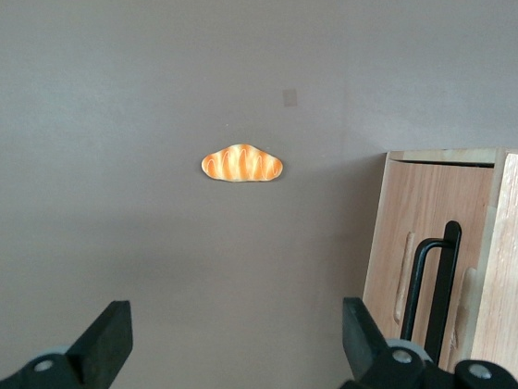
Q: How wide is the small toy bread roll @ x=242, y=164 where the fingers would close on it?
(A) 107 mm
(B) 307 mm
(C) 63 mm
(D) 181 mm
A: (C)
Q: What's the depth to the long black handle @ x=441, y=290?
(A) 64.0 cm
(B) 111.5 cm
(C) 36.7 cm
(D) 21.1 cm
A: (C)
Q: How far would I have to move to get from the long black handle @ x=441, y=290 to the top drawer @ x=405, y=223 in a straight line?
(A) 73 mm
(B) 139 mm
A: (B)
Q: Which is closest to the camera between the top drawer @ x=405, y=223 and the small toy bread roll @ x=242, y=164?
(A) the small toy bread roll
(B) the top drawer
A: (B)
